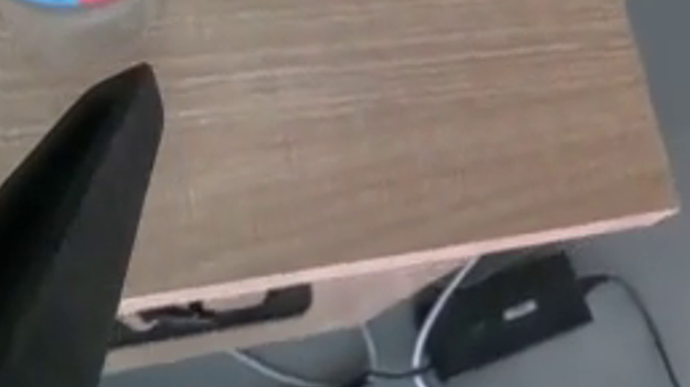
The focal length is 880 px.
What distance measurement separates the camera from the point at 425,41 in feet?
1.14

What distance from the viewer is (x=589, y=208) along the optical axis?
34.0 cm

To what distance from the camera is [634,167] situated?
13.69 inches

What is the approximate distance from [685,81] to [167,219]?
110.8 cm

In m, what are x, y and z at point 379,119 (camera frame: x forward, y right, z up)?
(0.336, 0.014, 0.029)

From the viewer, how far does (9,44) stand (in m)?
0.32

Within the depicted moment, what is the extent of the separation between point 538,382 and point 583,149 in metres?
0.81

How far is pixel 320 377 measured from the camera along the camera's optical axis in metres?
1.05

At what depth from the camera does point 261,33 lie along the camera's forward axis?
13.29 inches

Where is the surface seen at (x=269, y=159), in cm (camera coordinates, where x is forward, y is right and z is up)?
(32.6, -2.7, 1.3)

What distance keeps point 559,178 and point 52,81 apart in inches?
7.64

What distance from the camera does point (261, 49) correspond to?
0.34 metres

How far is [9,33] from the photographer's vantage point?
0.32 m

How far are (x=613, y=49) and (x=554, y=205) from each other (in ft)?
0.25

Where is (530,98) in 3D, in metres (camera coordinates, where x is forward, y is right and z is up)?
(0.349, 0.076, 0.039)

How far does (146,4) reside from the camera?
0.31m

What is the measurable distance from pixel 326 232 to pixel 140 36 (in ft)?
0.33
